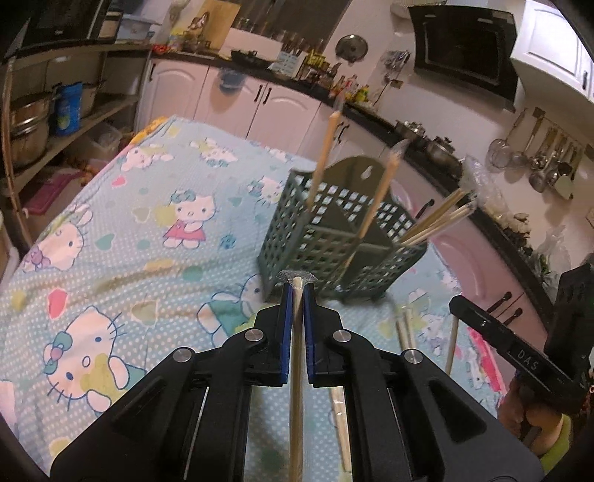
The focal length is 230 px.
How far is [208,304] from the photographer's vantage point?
205 millimetres

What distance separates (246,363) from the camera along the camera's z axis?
6.8cm

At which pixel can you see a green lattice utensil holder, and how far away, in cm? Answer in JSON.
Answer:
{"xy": [335, 237], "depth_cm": 20.0}

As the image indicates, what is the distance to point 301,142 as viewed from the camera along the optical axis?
63.60 inches

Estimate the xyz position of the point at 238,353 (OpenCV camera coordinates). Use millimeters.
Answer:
(-20, 38, 69)

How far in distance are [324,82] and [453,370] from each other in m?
2.102

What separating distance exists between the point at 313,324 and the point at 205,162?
399 mm

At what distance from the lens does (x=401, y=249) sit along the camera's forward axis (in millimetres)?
244

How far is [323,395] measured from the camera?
182 millimetres

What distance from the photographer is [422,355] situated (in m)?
0.064

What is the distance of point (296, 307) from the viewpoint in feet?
0.359

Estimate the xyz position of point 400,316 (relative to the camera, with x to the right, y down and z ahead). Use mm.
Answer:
(154, 112, 306)

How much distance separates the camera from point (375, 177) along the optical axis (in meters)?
0.251

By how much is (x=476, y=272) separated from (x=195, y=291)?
66.4cm

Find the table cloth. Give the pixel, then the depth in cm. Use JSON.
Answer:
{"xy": [129, 241], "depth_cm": 20.9}

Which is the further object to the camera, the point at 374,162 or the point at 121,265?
the point at 374,162

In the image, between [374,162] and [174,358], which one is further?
[374,162]

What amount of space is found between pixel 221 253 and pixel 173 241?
0.059 metres

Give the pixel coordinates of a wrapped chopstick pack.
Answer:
(296, 371)
